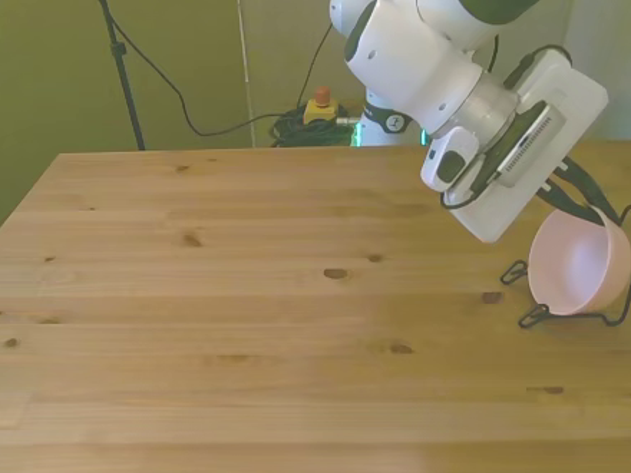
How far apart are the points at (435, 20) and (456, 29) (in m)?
0.024
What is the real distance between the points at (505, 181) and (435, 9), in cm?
18.9
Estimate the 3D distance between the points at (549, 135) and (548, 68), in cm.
6.7
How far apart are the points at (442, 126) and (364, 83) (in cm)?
9.0
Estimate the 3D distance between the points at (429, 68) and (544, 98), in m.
0.127
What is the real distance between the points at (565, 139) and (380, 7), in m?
0.230
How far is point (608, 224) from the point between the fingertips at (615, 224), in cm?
1.7
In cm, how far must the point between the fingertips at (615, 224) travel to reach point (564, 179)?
7.9
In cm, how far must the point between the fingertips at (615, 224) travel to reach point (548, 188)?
8.7
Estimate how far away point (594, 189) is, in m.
0.589
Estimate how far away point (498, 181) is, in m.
0.585
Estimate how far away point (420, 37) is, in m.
0.552
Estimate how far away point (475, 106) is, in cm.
55.0
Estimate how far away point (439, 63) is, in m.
0.550
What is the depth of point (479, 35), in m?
0.569
